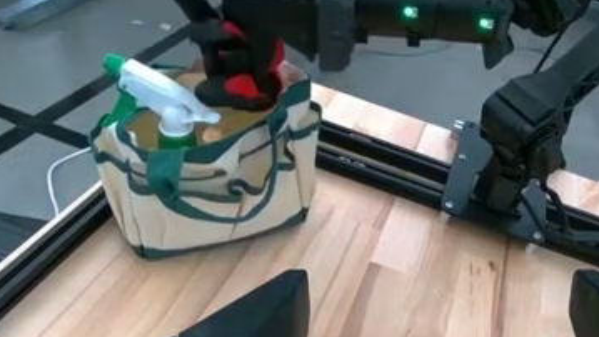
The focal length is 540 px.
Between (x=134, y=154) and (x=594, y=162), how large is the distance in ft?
8.129

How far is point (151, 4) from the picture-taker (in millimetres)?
2962

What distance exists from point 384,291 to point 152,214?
0.224 m

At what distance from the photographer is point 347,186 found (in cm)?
64.3

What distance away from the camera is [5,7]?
106.27 inches

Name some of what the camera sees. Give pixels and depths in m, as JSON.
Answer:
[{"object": "green-and-white spray bottle", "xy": [152, 85], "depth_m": 0.447}]

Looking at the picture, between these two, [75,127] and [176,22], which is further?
[176,22]

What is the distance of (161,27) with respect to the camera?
278.4 cm

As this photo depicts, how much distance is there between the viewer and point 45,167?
1.878m

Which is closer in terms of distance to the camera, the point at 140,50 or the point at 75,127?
the point at 75,127

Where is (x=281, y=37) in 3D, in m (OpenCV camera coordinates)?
(-0.012, -0.098, 0.423)

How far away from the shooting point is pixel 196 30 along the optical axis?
448 millimetres

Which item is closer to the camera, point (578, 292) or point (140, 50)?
point (578, 292)

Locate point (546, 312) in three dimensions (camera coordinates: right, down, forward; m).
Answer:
(0.256, 0.150, 0.520)

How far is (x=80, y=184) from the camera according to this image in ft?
6.023

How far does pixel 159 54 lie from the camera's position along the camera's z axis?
2.580 metres

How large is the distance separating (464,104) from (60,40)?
183.6 cm

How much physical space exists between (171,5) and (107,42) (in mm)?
524
